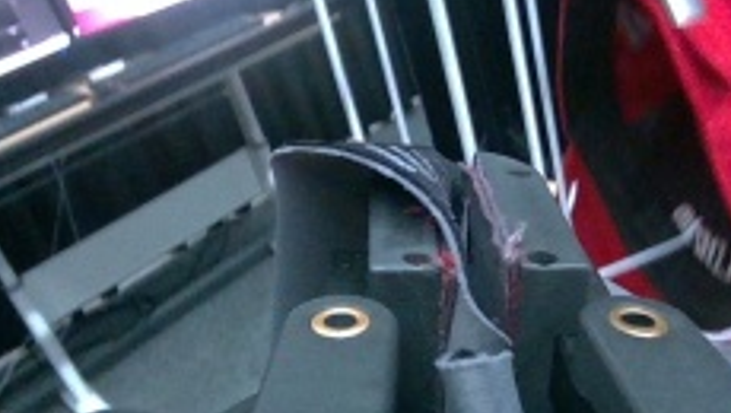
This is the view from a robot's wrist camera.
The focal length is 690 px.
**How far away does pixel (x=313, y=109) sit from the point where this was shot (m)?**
2.66 meters.

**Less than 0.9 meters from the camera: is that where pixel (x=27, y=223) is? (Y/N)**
N.

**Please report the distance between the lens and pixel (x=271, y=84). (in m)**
2.53 meters.

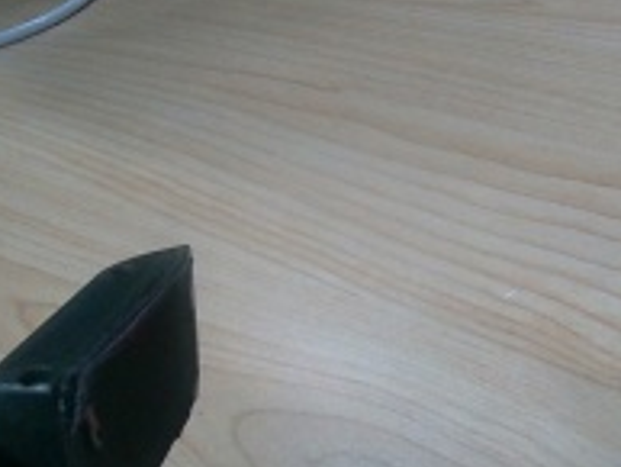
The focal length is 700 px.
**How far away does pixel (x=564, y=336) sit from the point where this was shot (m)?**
0.16 meters.

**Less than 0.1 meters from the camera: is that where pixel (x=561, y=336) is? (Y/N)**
N.

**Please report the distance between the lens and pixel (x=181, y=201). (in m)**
0.22 meters.

